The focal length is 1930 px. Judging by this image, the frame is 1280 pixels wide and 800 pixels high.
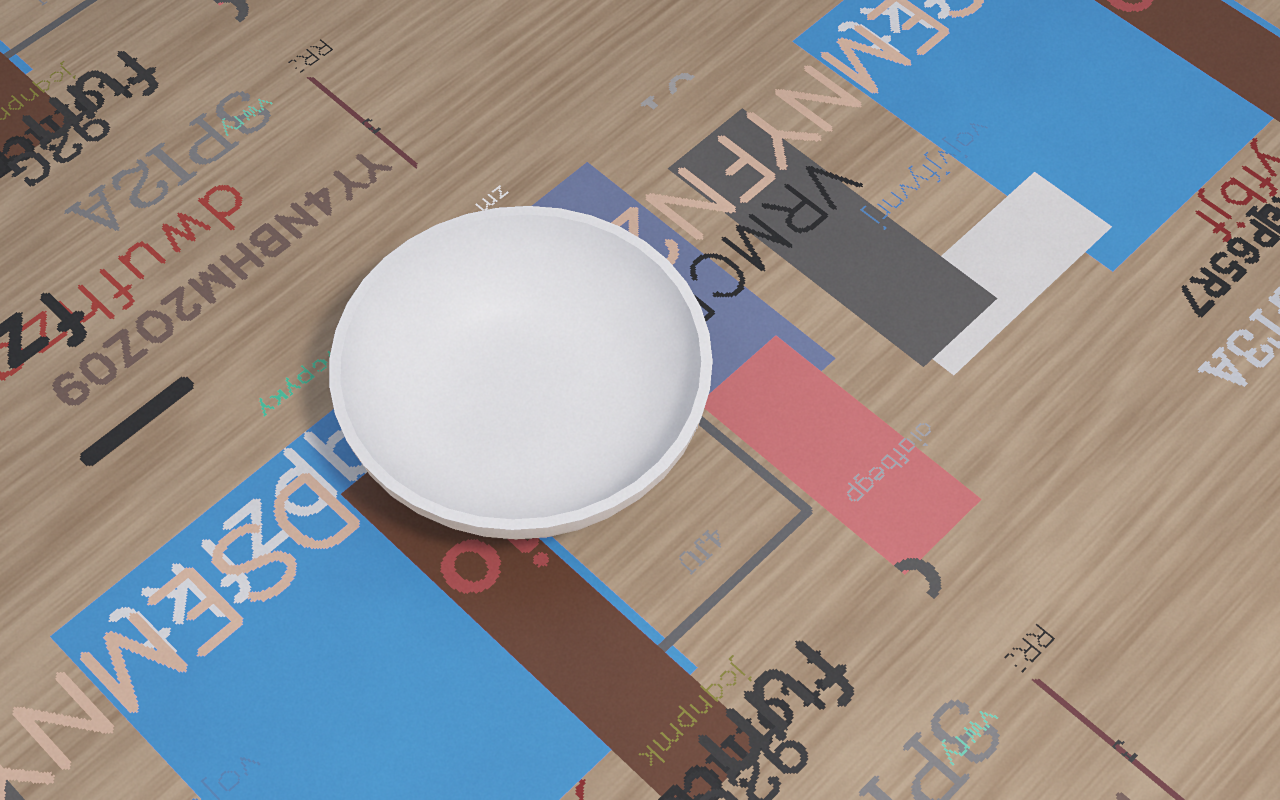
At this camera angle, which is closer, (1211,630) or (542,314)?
(1211,630)

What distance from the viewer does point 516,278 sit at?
0.554m

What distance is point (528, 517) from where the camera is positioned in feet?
1.697

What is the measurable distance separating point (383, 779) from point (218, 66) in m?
0.246

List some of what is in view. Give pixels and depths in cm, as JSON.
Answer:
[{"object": "bowl", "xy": [521, 371], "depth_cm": 54.8}]

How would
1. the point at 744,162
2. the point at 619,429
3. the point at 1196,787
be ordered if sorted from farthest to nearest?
1. the point at 744,162
2. the point at 619,429
3. the point at 1196,787

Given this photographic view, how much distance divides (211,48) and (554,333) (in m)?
0.158

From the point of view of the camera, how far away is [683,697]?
0.501 m

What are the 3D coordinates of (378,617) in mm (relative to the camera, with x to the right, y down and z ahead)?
(-69, 58, 512)

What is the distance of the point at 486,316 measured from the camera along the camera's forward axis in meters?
0.554

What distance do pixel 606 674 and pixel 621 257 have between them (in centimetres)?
11.9

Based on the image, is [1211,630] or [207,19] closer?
[1211,630]

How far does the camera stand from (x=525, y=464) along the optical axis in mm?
532

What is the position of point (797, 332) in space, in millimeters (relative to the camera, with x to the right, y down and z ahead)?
(46, -20, 559)

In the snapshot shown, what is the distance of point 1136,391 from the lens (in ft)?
1.801

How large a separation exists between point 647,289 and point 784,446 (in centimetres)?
5.8

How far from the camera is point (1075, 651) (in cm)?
50.7

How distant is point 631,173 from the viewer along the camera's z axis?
0.589 meters
